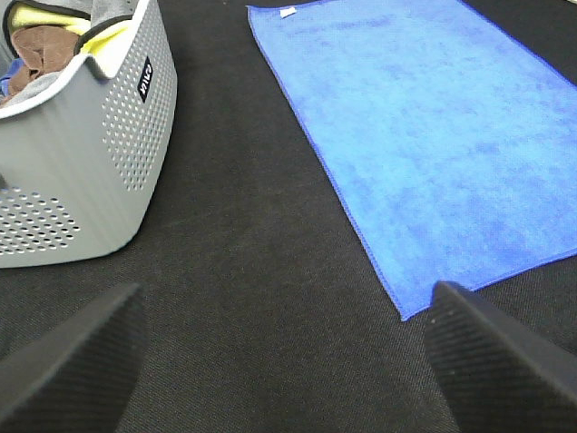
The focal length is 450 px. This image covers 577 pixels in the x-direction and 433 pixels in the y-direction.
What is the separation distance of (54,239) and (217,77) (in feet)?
1.068

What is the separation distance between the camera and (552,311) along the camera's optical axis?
38.1 centimetres

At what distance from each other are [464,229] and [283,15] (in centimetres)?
47.9

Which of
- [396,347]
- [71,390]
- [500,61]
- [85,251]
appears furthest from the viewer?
[500,61]

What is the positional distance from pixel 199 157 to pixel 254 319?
222 mm

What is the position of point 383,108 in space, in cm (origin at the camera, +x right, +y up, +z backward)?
(11.9, 13.6, -55.8)

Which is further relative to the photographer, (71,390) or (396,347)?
(396,347)

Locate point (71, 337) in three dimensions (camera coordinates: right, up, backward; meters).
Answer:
(-0.042, -0.023, -0.088)

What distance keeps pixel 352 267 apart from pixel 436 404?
0.130 metres

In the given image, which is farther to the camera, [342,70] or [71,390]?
[342,70]

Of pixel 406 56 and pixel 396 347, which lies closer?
pixel 396 347

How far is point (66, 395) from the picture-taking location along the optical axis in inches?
3.23

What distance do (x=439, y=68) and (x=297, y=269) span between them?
365 mm

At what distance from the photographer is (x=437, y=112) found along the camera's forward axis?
1.794ft

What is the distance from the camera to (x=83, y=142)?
35.8 centimetres

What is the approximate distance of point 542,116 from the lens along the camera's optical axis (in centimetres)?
52.8

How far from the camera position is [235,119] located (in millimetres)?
567

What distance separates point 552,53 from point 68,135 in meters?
0.609

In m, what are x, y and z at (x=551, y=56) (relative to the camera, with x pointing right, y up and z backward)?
(0.353, 0.215, -0.600)

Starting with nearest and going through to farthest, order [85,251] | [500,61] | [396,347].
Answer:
[396,347]
[85,251]
[500,61]

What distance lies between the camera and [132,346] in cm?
11.2

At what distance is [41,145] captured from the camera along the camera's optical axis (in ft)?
1.089

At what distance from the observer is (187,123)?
0.568m
